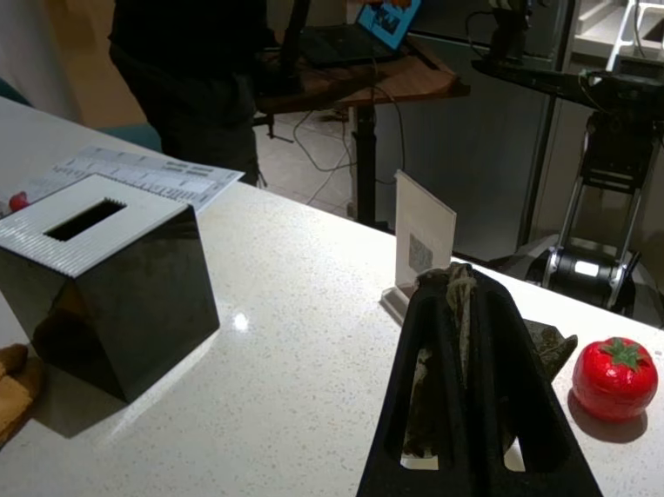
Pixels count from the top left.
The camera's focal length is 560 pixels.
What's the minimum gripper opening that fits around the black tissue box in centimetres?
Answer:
19.4 centimeters
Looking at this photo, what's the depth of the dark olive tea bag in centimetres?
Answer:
12.3 centimeters
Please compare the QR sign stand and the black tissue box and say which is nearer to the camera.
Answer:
The black tissue box
